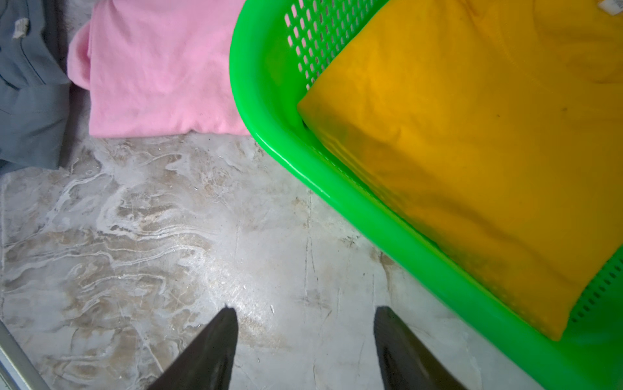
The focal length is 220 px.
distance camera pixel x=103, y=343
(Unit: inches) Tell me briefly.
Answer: In this image, the depth of pixel x=103, y=343 is roughly 8.9 in.
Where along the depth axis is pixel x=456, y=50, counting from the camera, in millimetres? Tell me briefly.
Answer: Pixel x=456, y=50 has a depth from the camera of 181 mm.
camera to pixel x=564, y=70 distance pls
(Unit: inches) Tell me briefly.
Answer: The z-distance from the camera to pixel x=564, y=70 is 6.7 in.
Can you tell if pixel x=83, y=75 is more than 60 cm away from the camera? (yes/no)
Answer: No.
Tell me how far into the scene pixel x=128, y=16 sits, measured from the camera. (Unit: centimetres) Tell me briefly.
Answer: In camera coordinates, pixel x=128, y=16 has a depth of 24.8 cm.
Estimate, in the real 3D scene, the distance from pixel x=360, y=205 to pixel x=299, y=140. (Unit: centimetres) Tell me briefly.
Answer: The segment joining pixel x=360, y=205 and pixel x=299, y=140 has a length of 4.8 cm.
